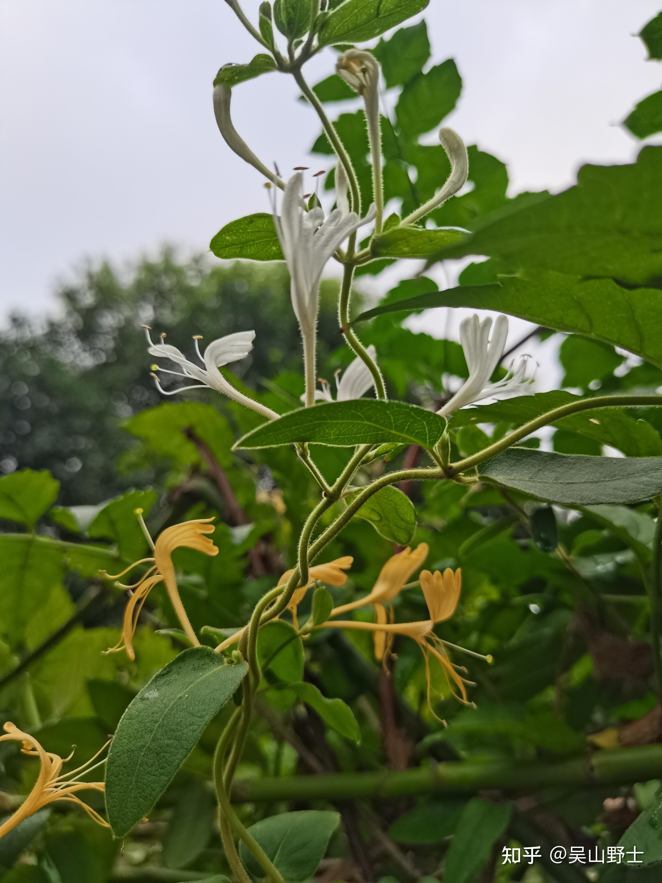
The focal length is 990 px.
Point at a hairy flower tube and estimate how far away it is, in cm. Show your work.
Pixel: (311, 260)
Edge pixels: (300, 174), (307, 405)
Span in pixels = sqrt((307 - 300)^2 + (405 - 174)^2) = 231 px
Physical span: about 3.8 cm
Distance from the camera = focal length * physical span / span in pixels = 990 * 3.8 / 231 = 16.3 cm
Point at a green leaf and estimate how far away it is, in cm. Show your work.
Pixel: (350, 425)
Edge pixels: (235, 444), (445, 421)
Span in pixels = sqrt((445 - 235)^2 + (444 - 421)^2) = 211 px
Physical span: about 3.2 cm
Distance from the camera = focal length * physical span / span in pixels = 990 * 3.2 / 211 = 15.0 cm
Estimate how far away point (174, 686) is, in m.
0.16
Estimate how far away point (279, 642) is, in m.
0.21
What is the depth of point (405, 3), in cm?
17.3
